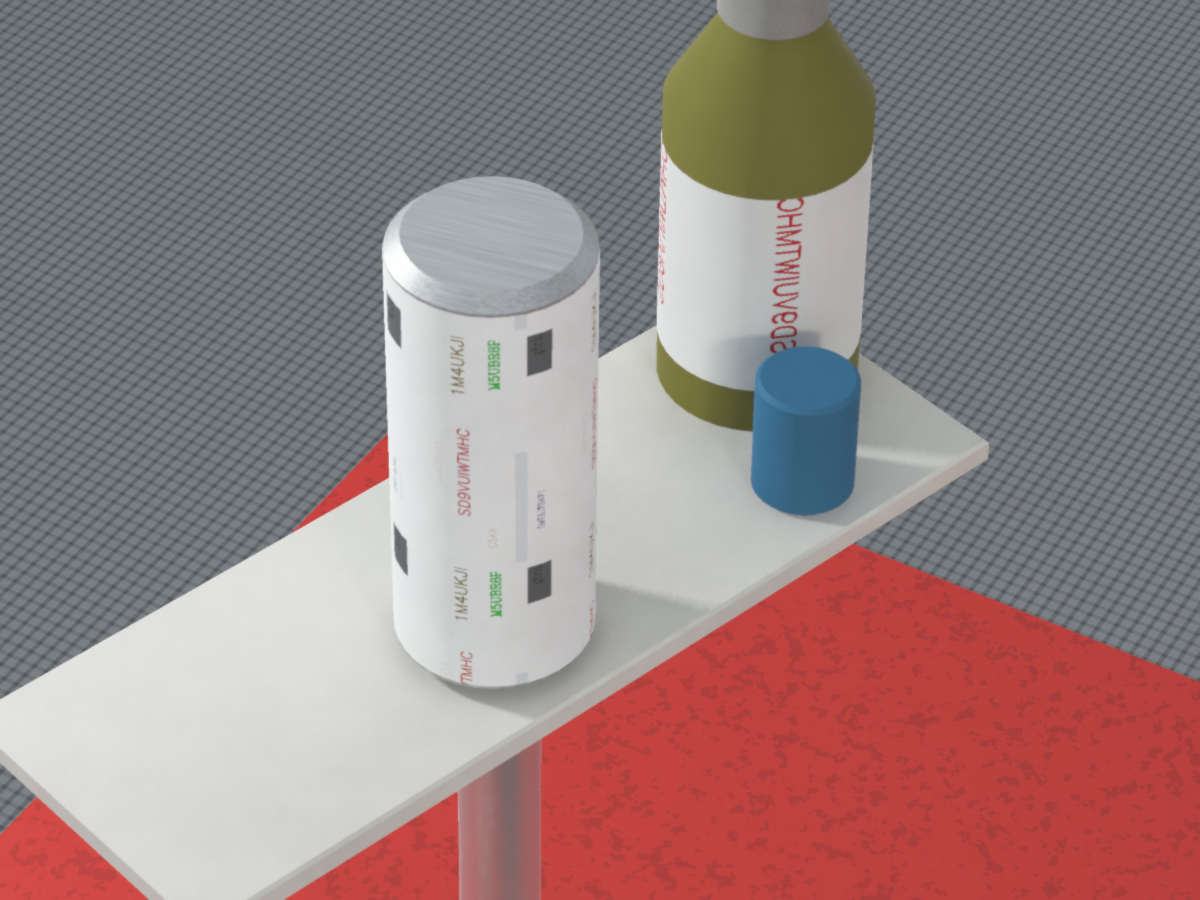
How far away from the viewer does the surface at <450, 509> sit? No need to be exact.
104 cm
Compute the depth of the surface at <407, 803> in camera coordinates. No need to be exact.
106 cm
From the camera's point of view, is the can near <492, 429> more than 210 cm away? (Y/N)
N
Looking at this photo, what's the depth of the surface at <935, 725>? No need to be exact.
145 cm
camera to the cylinder near <805, 430> distance pls
No need to be exact.
112 cm
Which is at a greater distance from the camera, the surface at <698, 137> or the surface at <1035, 762>?
the surface at <1035, 762>
In this picture, how far from the camera is the surface at <270, 267>? No need to be exact.
273 cm
From where this photo was taken, how far away is the surface at <50, 626>? No need to be exact.
248 cm
